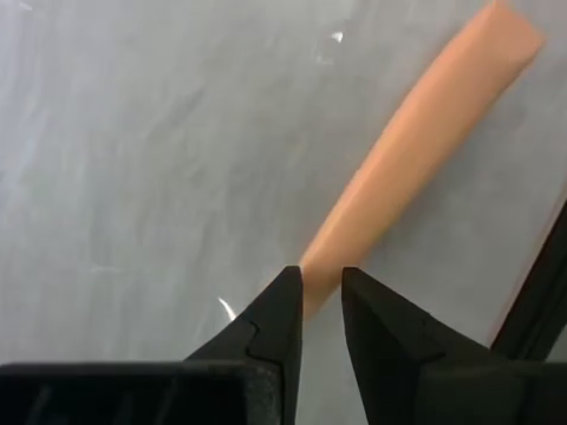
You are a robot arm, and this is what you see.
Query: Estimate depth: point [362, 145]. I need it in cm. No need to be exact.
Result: 12 centimeters.
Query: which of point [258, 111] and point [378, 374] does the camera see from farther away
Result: Point [258, 111].
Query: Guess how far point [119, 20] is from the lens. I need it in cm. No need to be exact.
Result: 11 centimeters.
